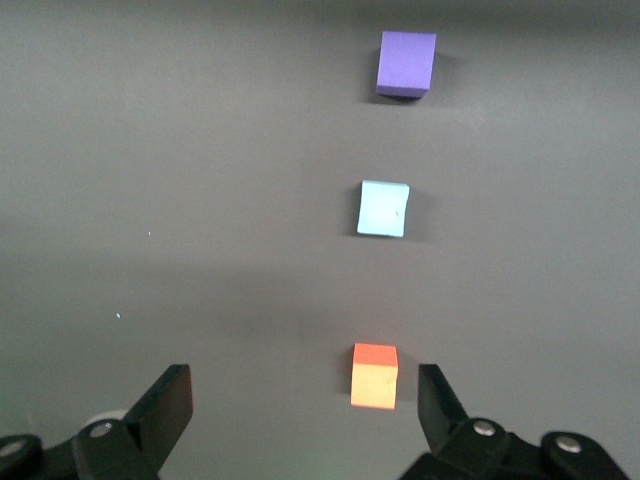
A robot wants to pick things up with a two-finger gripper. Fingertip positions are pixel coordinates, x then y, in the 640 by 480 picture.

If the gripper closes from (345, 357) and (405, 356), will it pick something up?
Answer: Yes

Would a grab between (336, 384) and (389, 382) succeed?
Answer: No

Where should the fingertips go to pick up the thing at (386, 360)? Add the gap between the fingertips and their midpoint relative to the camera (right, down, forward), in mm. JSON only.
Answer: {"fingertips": [[345, 372], [402, 376]], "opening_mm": 80, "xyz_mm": [73, 189, 550]}

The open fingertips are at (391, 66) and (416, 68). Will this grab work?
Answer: No

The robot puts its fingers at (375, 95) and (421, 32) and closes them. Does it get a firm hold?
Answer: Yes

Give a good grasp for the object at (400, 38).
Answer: [[370, 65], [438, 69]]

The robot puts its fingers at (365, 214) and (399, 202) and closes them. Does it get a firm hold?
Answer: No

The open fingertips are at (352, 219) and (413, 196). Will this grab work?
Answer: Yes

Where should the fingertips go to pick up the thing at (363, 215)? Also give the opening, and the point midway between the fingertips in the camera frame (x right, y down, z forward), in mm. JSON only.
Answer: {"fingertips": [[353, 204], [411, 211]], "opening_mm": 79, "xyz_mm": [81, -46, 527]}

